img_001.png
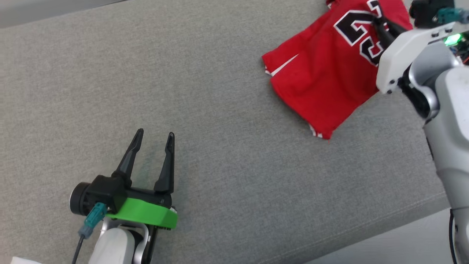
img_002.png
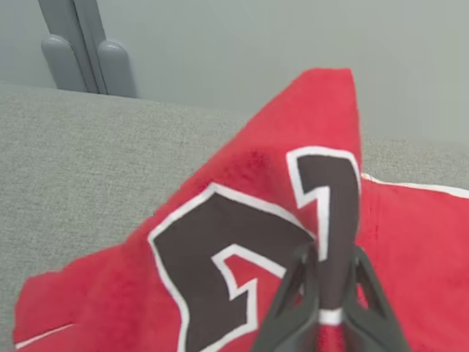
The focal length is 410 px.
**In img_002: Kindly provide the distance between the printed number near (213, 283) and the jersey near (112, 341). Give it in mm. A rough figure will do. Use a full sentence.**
Between the printed number near (213, 283) and the jersey near (112, 341), the distance is 57 millimeters.

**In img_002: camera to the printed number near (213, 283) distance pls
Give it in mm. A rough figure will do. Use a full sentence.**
In camera coordinates, the printed number near (213, 283) has a depth of 119 millimeters.

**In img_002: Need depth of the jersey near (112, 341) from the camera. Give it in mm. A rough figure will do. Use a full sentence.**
Seen from the camera, the jersey near (112, 341) lies at a depth of 152 millimeters.

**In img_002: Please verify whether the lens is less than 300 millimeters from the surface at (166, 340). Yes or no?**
Yes

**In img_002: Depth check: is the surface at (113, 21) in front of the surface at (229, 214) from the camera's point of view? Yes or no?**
No

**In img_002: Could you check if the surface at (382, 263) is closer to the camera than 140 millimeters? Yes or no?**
No

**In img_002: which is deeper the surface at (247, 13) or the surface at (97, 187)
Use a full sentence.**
When the surface at (247, 13) and the surface at (97, 187) are compared by camera distance, the farther is the surface at (247, 13).

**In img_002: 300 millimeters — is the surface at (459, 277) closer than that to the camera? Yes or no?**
Yes

